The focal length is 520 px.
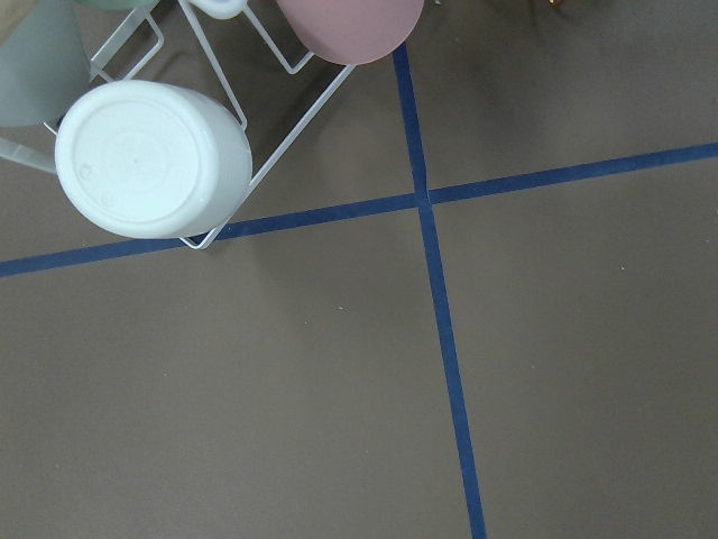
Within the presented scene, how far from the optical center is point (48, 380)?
1.149 feet

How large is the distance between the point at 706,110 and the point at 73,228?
430mm

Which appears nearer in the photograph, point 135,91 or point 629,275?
point 135,91

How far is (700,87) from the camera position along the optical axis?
13.67 inches

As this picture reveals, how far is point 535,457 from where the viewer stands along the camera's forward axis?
1.162ft

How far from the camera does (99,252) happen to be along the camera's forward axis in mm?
348

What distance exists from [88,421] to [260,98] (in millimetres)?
246

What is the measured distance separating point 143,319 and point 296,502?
16.1 centimetres

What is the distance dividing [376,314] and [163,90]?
0.206m

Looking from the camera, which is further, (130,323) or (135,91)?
(130,323)

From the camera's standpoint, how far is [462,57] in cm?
34.6

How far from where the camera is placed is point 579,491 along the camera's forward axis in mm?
355

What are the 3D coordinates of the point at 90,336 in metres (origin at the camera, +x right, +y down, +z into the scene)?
(-0.180, 0.043, 0.350)

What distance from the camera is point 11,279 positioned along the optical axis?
34.8 centimetres

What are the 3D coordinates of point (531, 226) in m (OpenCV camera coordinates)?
(0.115, -0.031, 0.349)

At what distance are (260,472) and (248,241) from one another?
15.6 cm

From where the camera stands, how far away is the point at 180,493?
353mm

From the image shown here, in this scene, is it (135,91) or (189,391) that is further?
(189,391)

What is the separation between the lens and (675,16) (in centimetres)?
34.6

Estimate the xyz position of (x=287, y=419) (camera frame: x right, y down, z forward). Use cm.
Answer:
(-4.8, 9.9, 35.2)

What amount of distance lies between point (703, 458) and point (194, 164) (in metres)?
0.377
